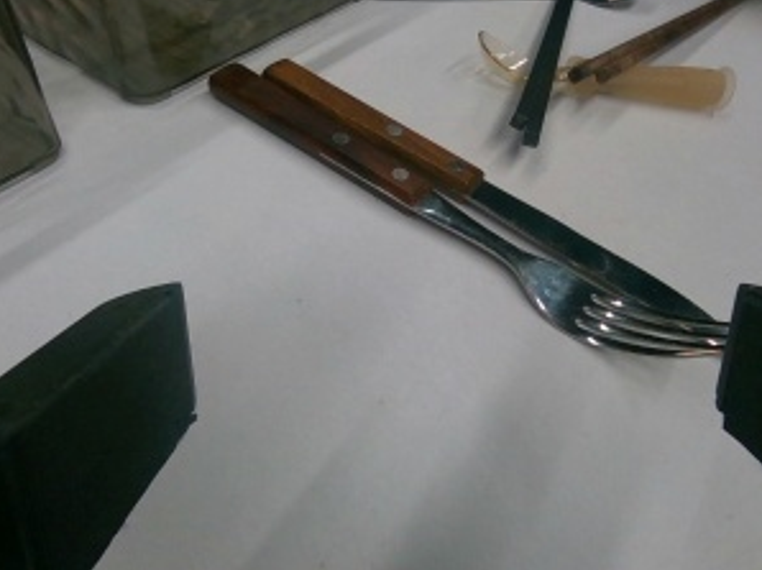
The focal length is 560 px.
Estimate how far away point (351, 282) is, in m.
0.174
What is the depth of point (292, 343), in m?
0.158
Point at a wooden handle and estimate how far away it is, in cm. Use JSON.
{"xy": [451, 172], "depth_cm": 19.9}
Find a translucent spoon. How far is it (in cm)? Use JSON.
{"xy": [689, 88], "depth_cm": 26.4}
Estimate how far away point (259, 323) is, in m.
0.160
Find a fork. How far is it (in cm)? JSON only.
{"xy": [604, 320], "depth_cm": 17.4}
